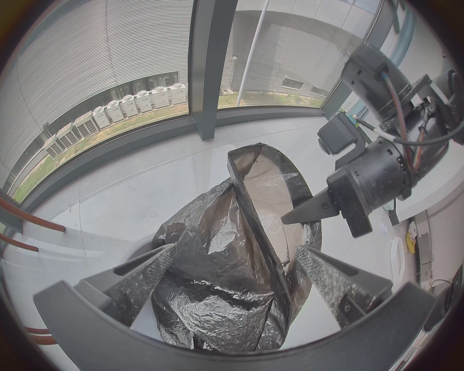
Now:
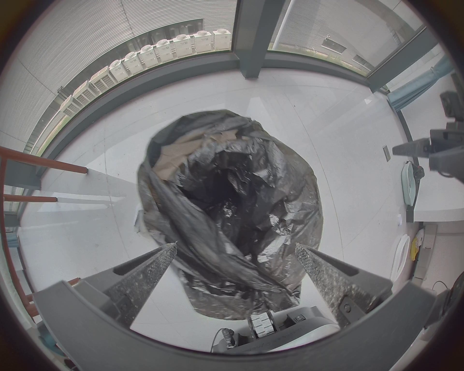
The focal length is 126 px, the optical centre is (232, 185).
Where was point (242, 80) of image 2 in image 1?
[200, 142]
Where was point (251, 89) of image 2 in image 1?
[210, 149]
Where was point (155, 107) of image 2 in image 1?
[123, 173]
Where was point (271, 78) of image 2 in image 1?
[228, 135]
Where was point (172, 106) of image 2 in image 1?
[138, 173]
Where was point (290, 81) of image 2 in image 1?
[245, 134]
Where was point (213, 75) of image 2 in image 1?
[174, 139]
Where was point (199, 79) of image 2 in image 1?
[163, 144]
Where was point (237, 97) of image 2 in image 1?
[196, 160]
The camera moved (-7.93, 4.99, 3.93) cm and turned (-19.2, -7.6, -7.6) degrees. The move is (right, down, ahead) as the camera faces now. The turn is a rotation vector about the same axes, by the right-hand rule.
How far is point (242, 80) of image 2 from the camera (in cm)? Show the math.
Same point in image 1: (200, 142)
Lens distortion: too large to triangulate
Estimated depth ≈ 42.9 cm
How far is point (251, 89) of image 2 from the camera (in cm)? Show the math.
Same point in image 1: (210, 149)
Lens distortion: too large to triangulate
Estimated depth ≈ 42.9 cm
